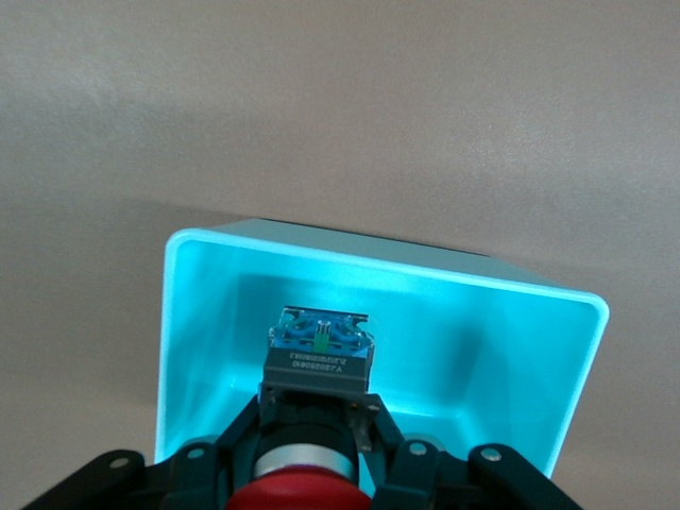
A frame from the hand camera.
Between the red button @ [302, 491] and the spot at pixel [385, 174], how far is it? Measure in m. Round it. Roughly 0.14 meters in a straight line.
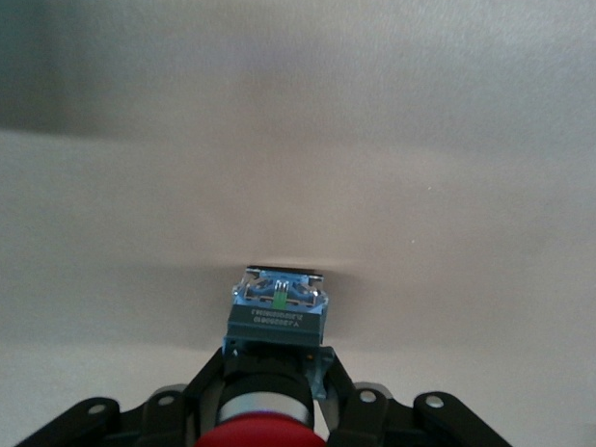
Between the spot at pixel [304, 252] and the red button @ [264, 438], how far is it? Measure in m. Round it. Roughly 0.08 meters in a straight line.
